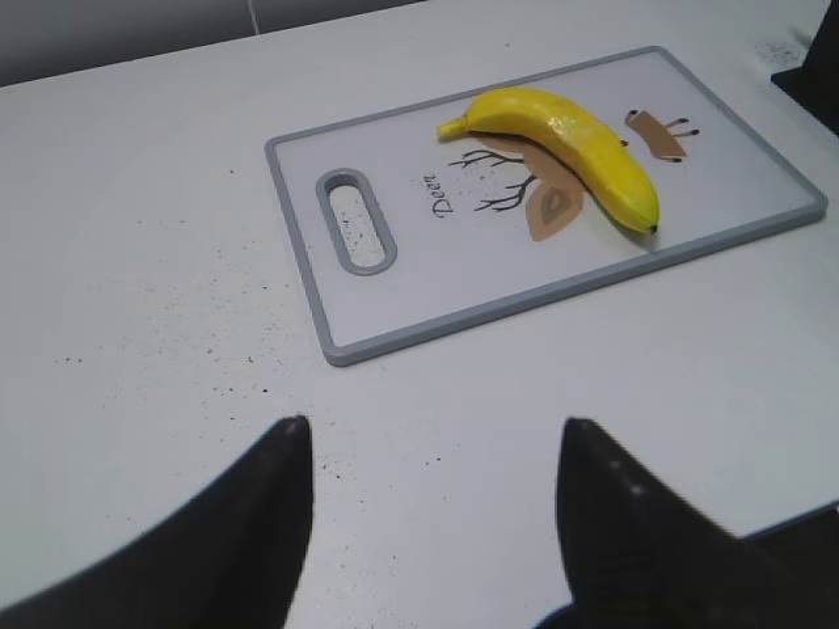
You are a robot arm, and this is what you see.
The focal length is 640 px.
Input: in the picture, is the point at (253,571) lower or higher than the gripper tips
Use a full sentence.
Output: In the picture, the point at (253,571) appears lower than the gripper tips.
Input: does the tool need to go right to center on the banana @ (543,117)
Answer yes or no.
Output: Yes.
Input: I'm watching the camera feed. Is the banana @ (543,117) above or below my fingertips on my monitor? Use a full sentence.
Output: The banana @ (543,117) appears above the fingertips in the picture.
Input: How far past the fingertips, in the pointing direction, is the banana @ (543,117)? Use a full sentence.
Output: The axial distance from the jaws to the banana @ (543,117) is 15.5 inches.
